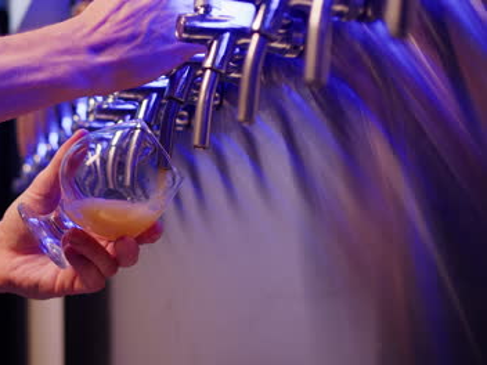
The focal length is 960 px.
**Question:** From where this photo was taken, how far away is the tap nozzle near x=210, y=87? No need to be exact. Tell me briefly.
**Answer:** Maybe 685 mm.

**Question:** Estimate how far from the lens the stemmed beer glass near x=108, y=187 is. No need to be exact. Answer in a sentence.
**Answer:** That's 764 mm.

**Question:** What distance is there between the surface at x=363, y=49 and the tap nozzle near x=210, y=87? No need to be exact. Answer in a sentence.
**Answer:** It's about 143 mm.

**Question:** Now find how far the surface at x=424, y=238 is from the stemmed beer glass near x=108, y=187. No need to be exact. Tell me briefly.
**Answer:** approx 245 mm

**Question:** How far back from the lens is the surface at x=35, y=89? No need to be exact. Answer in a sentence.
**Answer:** It's about 768 mm away.

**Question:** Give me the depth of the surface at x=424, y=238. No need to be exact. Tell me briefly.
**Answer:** Close to 706 mm.

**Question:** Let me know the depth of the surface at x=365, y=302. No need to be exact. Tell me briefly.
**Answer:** Roughly 755 mm from the viewpoint.

